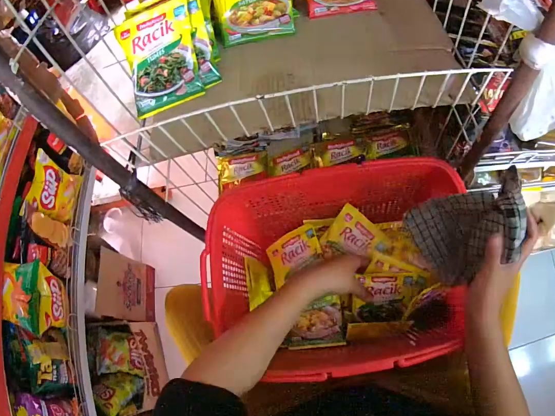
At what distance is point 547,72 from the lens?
200mm

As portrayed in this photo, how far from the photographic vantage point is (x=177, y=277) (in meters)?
1.210

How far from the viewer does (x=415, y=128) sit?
1.914 feet

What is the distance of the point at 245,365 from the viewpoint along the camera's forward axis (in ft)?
1.227

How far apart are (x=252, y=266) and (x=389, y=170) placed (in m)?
0.291

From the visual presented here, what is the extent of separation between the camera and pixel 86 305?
0.768 meters

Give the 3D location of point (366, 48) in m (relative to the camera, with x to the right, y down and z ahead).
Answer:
(0.104, -0.210, 0.363)

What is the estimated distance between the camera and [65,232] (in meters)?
0.756

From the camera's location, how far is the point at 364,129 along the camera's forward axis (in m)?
0.649

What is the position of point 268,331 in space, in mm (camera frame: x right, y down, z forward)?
(-16, 158, 389)

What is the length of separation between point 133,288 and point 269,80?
3.096ft

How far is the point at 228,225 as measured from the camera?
521 millimetres

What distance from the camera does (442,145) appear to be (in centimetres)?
55.4

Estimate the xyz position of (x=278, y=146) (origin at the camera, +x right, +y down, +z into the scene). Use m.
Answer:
(0.000, -0.135, 0.688)

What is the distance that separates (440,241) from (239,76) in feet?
1.145
